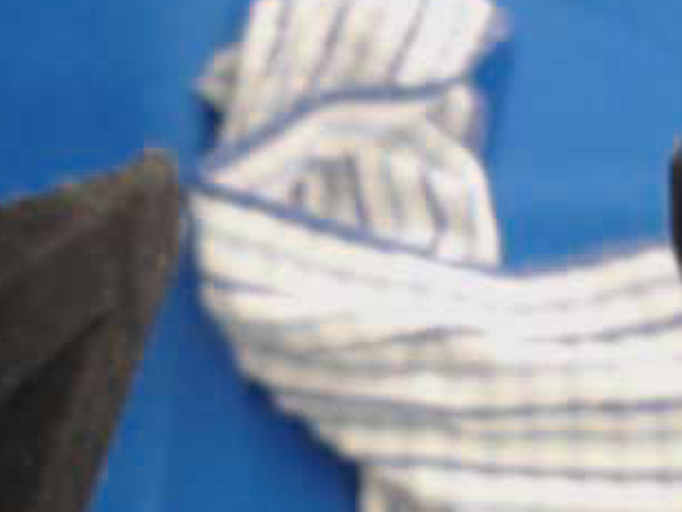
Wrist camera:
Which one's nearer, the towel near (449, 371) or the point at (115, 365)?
point at (115, 365)
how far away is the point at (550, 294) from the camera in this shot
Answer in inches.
19.1
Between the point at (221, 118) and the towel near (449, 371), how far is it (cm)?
14.6
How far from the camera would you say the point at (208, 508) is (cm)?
48.2
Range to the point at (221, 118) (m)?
0.534
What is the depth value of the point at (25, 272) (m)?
0.123
